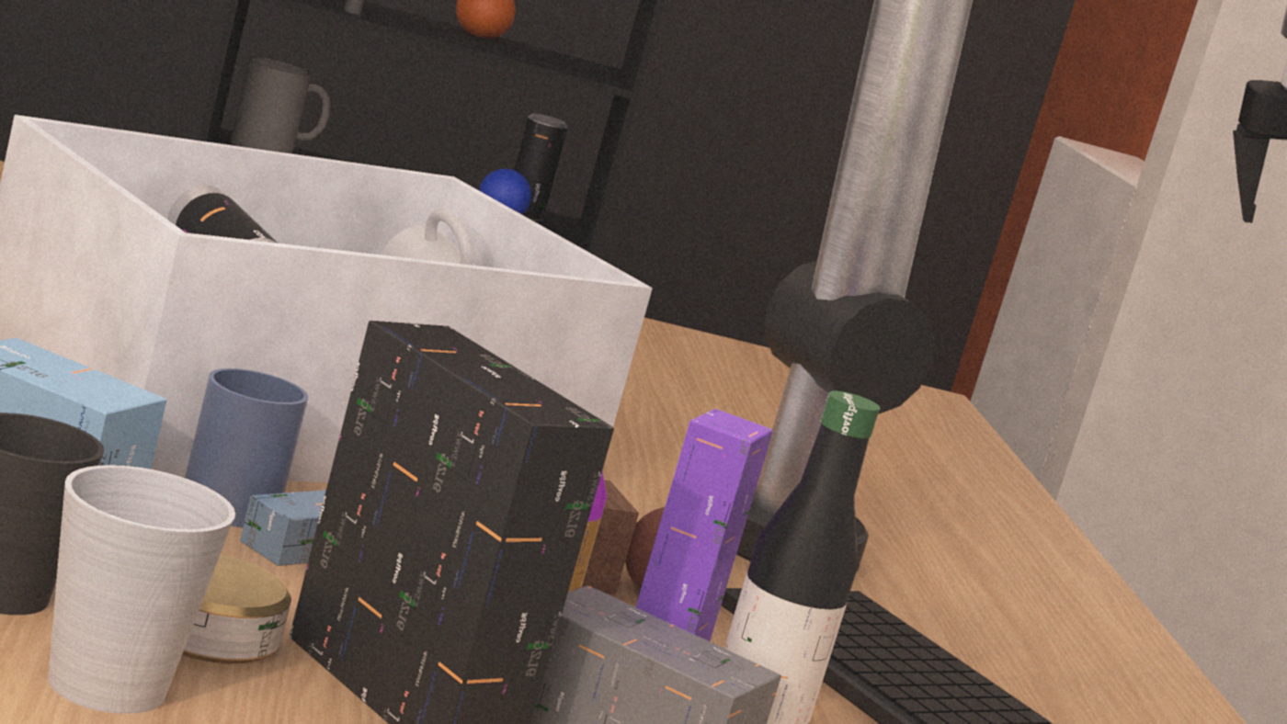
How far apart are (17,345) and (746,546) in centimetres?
56.2

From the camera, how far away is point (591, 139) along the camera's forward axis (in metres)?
4.21

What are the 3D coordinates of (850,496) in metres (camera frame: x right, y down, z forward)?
(0.118, 0.076, 1.276)

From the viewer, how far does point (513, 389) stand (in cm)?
121.9

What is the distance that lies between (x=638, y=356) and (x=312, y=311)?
719 millimetres

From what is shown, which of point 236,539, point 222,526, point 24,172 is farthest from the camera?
point 24,172

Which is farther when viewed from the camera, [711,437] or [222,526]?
[711,437]

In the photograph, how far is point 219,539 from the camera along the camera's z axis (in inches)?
45.70

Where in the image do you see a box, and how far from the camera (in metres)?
(644,672), 1.244 metres

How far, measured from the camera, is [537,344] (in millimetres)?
1680

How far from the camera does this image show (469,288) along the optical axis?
1.62 metres

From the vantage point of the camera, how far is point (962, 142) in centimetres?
427.1

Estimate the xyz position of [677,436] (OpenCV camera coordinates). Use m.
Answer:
(0.030, 0.066, 1.989)

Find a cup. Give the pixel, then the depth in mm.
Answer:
[130, 582], 1140 mm

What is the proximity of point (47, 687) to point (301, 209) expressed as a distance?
74.9cm

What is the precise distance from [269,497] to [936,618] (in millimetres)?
532

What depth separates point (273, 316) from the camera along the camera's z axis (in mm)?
1538

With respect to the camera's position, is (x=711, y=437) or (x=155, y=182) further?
(x=155, y=182)

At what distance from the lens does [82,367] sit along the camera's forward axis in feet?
4.76
